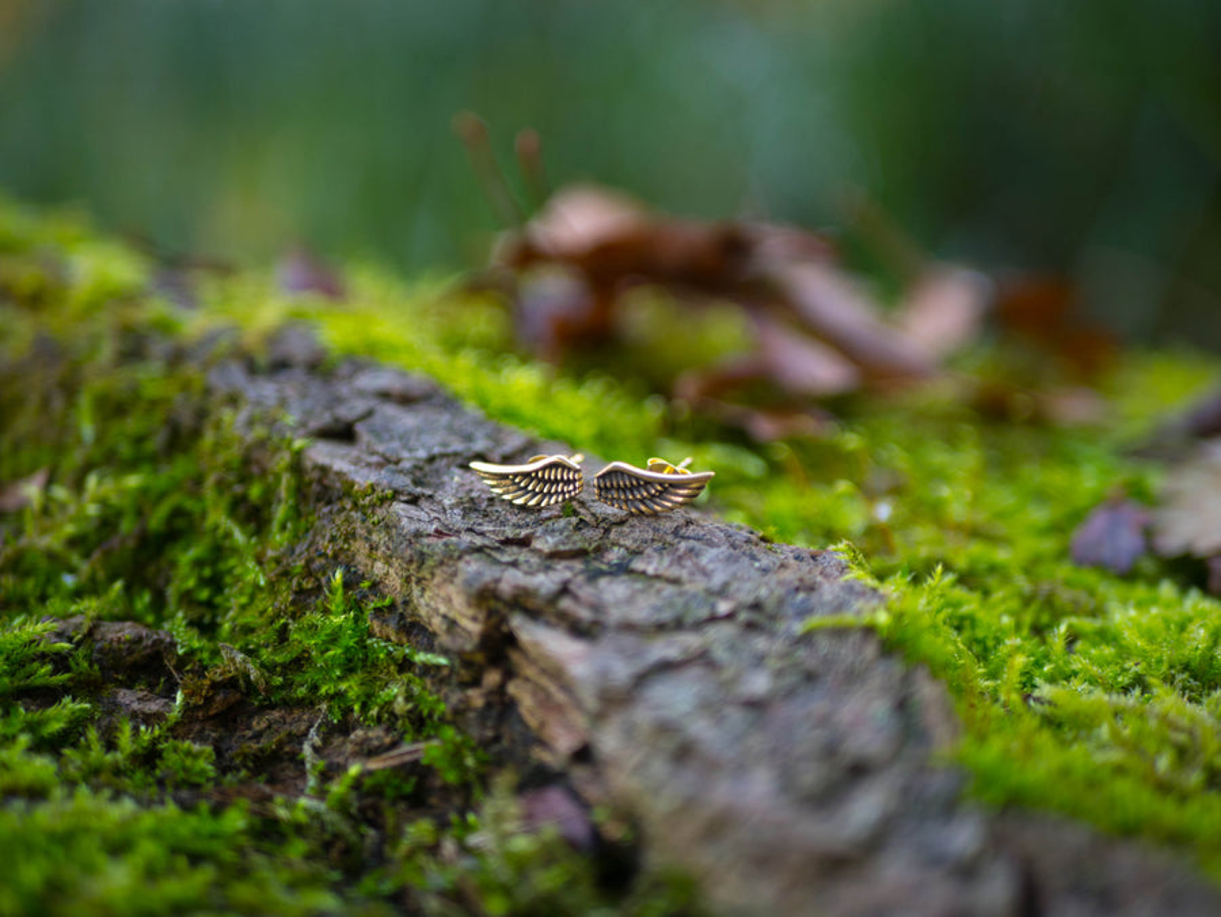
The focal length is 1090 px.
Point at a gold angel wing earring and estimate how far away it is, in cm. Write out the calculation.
Position in the image: (649, 486)
Edges: (594, 487), (711, 479)
Span in the image = sqrt((711 - 594)^2 + (487 - 479)^2) = 117 px
True span ≈ 1.1 cm
Distance from the camera = focal length * true span / span in the image = 1090 * 1.1 / 117 = 10.2 cm
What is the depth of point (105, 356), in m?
0.135
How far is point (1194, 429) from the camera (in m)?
0.155
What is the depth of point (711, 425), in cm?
15.0
